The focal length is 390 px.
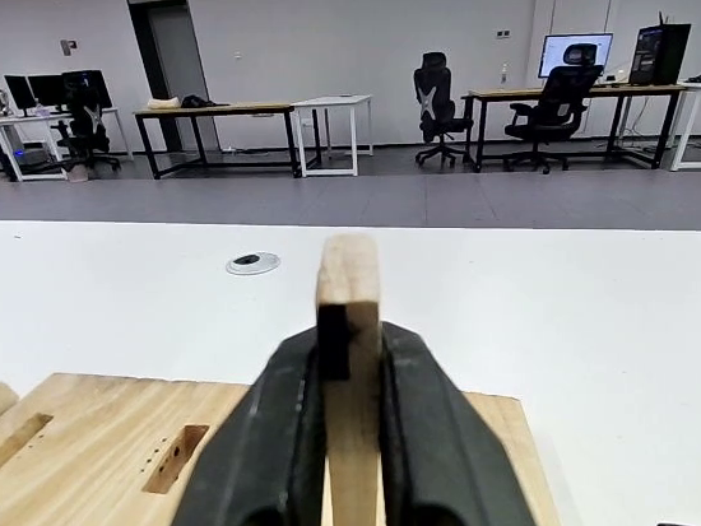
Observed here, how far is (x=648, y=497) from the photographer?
0.506 feet

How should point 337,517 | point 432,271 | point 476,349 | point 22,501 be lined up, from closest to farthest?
1. point 337,517
2. point 22,501
3. point 476,349
4. point 432,271

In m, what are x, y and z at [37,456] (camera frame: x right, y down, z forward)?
(-0.131, 0.081, 0.160)

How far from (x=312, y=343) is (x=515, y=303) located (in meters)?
0.25

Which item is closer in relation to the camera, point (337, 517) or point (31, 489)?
point (337, 517)

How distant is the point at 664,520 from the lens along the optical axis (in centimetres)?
14.6

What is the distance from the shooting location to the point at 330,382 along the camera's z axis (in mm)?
75

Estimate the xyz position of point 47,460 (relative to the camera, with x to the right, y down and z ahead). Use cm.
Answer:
(-12.5, 8.2, 15.8)

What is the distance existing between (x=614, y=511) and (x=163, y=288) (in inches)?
14.41

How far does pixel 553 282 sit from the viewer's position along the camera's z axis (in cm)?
31.6

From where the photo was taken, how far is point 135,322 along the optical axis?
320mm

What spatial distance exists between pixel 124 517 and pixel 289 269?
0.26 m

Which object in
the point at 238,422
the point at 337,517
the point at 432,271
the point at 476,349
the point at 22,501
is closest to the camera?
the point at 238,422

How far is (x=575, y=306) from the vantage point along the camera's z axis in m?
0.28

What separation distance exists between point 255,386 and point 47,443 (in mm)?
158

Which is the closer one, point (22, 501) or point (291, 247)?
point (22, 501)

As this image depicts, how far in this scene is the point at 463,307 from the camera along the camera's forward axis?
29.7cm

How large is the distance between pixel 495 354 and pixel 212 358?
0.634 ft

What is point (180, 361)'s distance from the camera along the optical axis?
0.27 m

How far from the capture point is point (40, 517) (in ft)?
0.45

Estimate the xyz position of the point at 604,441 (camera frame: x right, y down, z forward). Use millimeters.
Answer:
(125, 88, 180)

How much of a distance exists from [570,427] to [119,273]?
0.41 metres

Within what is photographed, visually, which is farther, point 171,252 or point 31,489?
point 171,252
